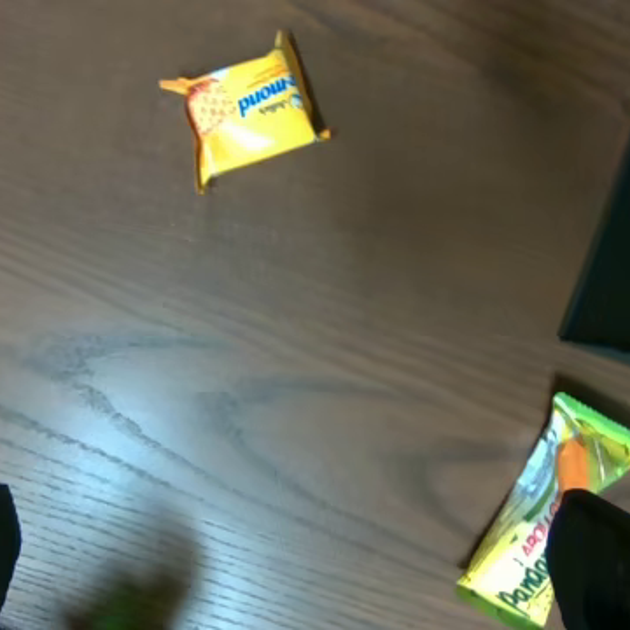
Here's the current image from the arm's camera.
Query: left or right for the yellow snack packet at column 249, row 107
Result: Left.
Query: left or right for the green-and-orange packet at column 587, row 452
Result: Right.
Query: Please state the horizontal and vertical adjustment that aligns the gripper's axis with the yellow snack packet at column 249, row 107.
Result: Left 1.5 centimeters and up 4.0 centimeters.
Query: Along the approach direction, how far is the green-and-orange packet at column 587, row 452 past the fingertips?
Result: 16.0 centimeters.
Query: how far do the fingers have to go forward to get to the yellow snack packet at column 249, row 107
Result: 23.0 centimeters.
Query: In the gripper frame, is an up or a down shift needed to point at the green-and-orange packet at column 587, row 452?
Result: Down.
